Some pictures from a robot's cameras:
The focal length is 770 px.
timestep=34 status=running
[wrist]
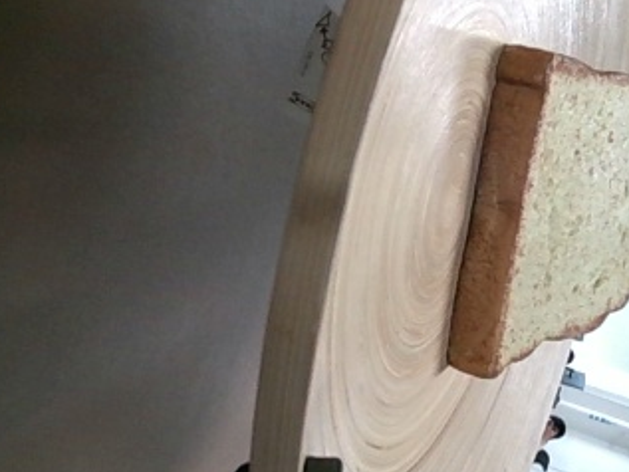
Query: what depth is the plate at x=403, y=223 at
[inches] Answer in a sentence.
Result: Relative to the camera, the plate at x=403, y=223 sits at a depth of 7.5 inches.
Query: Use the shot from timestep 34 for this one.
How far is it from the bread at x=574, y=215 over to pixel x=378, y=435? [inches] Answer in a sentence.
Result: In the real scene, the bread at x=574, y=215 and pixel x=378, y=435 are separated by 4.1 inches, point to point.
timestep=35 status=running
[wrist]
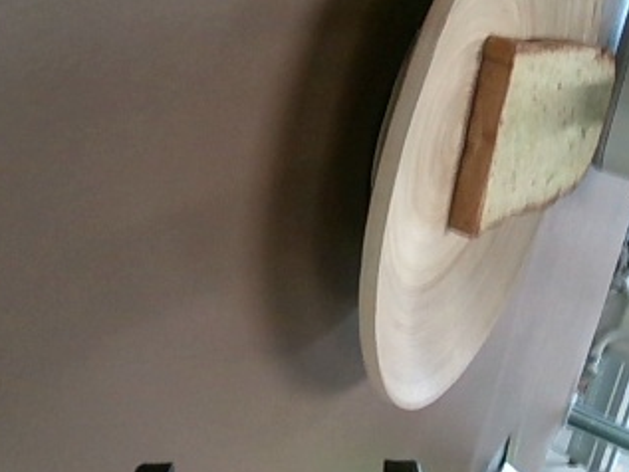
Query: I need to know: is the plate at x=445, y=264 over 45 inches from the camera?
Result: no
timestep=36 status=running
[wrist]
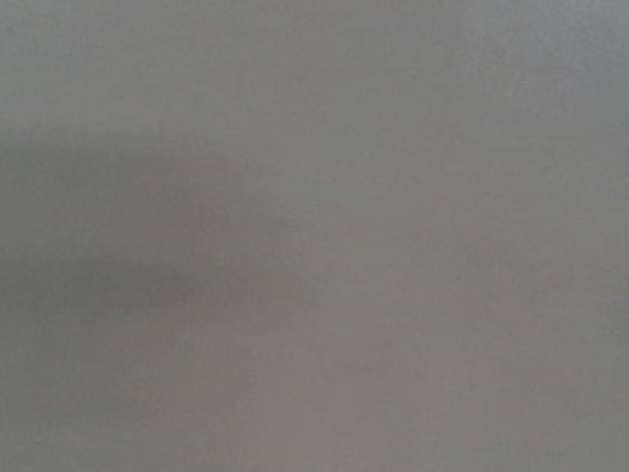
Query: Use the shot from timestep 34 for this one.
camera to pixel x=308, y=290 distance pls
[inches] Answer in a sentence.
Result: The camera sees pixel x=308, y=290 at a depth of 4.8 inches.
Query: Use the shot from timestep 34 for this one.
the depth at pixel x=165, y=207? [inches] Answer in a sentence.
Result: Pixel x=165, y=207 is at a depth of 10.6 inches.
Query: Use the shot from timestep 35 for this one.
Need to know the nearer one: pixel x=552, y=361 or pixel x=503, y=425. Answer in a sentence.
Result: Pixel x=552, y=361 and pixel x=503, y=425 differ in depth, and the closer of them is pixel x=503, y=425.
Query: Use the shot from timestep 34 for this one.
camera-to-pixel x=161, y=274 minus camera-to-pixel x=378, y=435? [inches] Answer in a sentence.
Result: From the camera, pixel x=161, y=274 is more distant than pixel x=378, y=435 by 3.0 inches.
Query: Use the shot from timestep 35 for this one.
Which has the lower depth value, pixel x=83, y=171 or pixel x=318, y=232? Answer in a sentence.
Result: The nearer to the camera, of pixel x=83, y=171 and pixel x=318, y=232, is pixel x=83, y=171.
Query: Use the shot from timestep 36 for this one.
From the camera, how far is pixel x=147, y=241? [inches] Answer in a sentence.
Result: In camera coordinates, pixel x=147, y=241 has a depth of 23.0 inches.
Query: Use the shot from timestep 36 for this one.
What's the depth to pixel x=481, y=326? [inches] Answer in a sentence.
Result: The z-distance from the camera to pixel x=481, y=326 is 23.1 inches.
